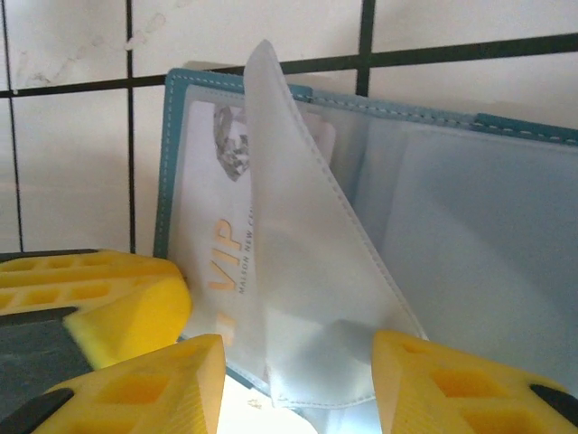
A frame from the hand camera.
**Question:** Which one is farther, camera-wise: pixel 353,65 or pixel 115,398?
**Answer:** Pixel 353,65, I'd say.

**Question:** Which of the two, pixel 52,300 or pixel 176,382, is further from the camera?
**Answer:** I'd go with pixel 52,300.

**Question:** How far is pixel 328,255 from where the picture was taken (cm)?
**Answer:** About 9.4 cm from the camera.

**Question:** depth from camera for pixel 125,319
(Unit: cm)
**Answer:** Maybe 10.1 cm.

